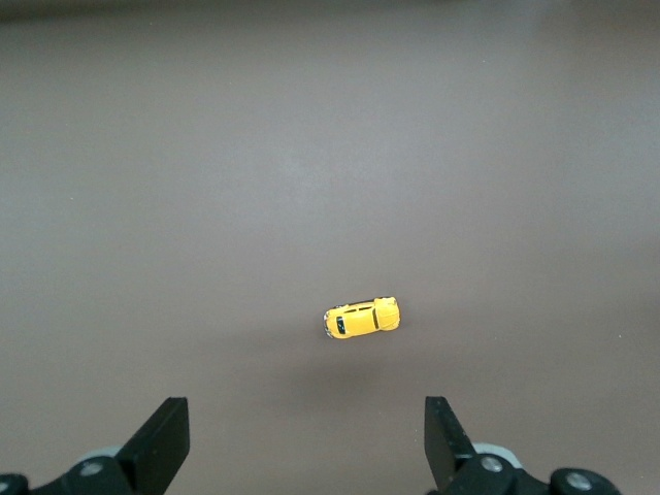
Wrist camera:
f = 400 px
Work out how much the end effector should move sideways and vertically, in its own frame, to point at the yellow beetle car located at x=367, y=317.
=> Right by 2.3 in, down by 2.5 in
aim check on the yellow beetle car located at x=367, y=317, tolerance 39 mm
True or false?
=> False
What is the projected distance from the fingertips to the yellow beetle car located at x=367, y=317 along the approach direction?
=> 15.6 in
